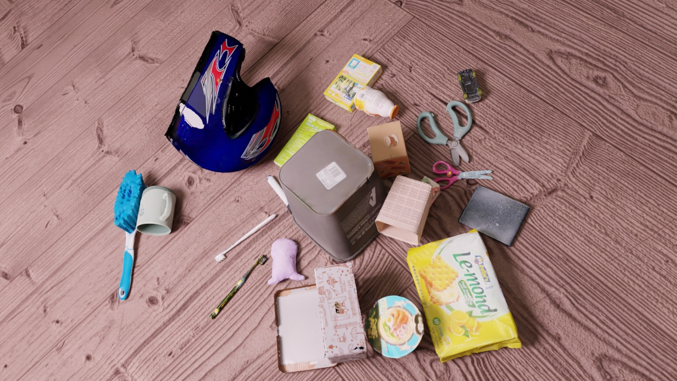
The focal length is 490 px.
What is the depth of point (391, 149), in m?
1.07
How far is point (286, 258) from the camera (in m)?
1.08
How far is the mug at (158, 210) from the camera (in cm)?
120.4
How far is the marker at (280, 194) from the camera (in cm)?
117.9
